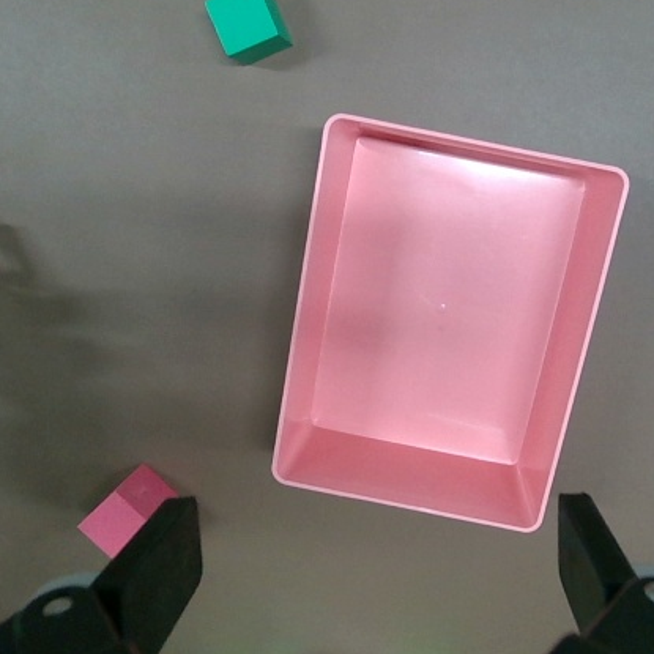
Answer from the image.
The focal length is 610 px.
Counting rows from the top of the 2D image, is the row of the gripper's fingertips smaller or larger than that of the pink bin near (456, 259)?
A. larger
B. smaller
A.
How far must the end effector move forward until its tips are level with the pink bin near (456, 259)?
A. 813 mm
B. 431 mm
B.
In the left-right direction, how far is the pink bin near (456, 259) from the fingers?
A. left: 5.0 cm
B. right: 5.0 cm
B.
